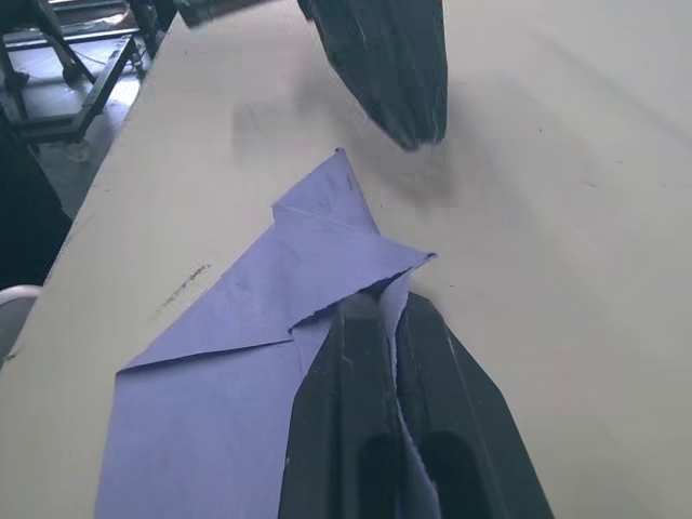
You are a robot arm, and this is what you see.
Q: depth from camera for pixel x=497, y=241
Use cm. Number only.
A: 12
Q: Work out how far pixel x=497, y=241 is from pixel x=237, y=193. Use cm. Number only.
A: 9
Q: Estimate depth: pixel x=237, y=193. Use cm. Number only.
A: 15
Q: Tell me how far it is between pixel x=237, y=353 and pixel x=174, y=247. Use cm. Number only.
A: 5
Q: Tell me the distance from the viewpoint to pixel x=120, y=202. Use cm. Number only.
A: 15
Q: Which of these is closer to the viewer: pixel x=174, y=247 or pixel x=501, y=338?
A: pixel x=501, y=338
